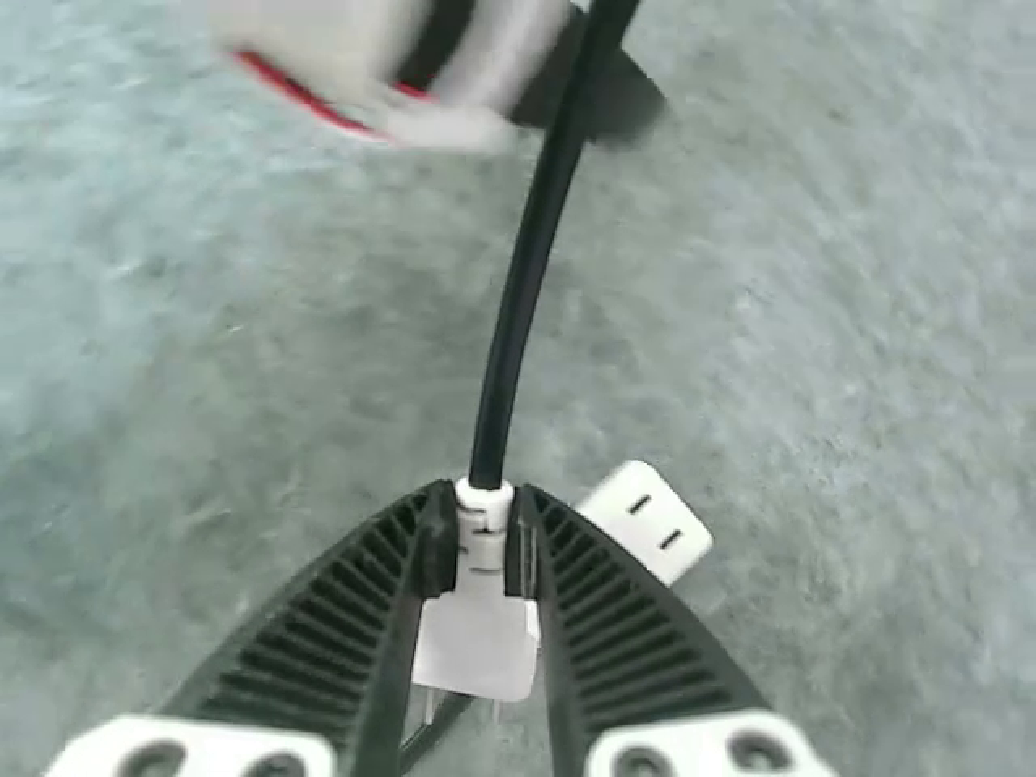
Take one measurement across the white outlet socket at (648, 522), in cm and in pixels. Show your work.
True span ≈ 3.2 cm
Edges: (605, 479), (692, 566)
Apparent span = √((692 - 605)² + (566 - 479)²) = 123 px
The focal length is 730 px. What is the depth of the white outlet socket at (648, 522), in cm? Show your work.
Distance from the camera = focal length · true span / apparent span = 730 · 3.2 / 123 = 19.0 cm
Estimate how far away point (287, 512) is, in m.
0.203
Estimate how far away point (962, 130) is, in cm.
25.9
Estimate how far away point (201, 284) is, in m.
0.212
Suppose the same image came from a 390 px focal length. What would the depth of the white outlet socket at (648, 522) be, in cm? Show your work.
Distance from the camera = focal length · true span / apparent span = 390 · 3.2 / 123 = 10.1 cm
